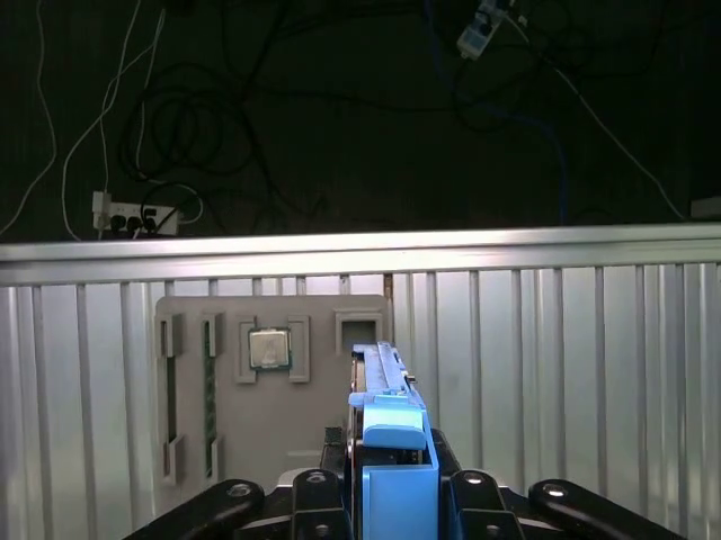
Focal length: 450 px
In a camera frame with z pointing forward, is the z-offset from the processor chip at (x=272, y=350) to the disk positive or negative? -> negative
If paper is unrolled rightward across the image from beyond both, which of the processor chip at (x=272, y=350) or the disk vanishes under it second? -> the disk
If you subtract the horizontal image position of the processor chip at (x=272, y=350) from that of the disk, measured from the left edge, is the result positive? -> yes
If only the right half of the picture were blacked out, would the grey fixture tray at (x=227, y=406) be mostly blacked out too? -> no
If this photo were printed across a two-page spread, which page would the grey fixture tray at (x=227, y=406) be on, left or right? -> left
